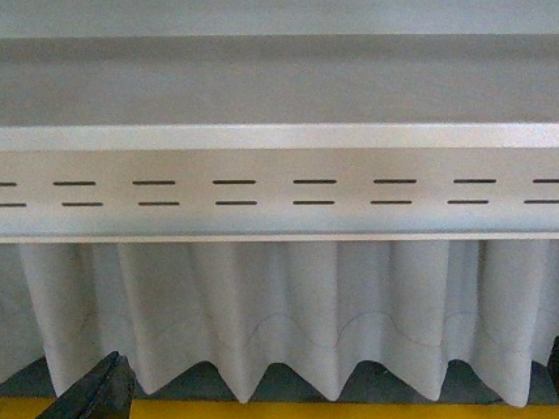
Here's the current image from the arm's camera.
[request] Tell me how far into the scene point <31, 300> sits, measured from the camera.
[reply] 690 mm
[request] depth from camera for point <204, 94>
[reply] 485 mm
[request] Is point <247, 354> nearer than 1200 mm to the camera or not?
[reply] yes
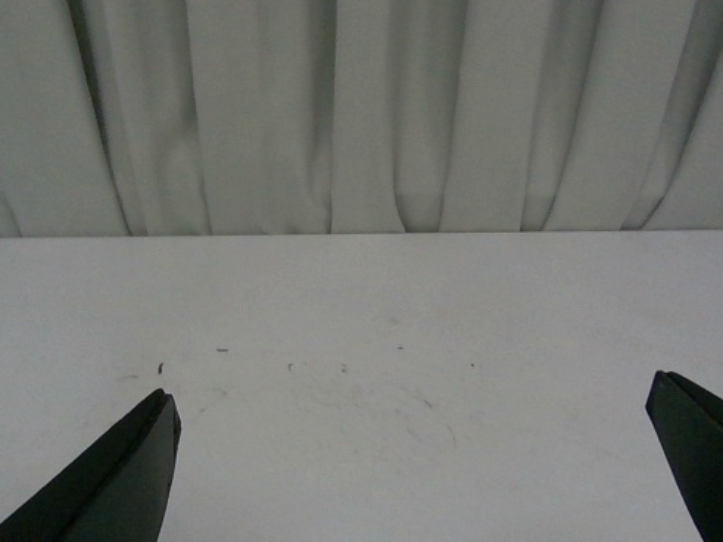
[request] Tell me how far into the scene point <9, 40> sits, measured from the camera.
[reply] 512 mm
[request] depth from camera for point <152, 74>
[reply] 537 mm
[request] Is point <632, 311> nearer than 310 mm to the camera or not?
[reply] no
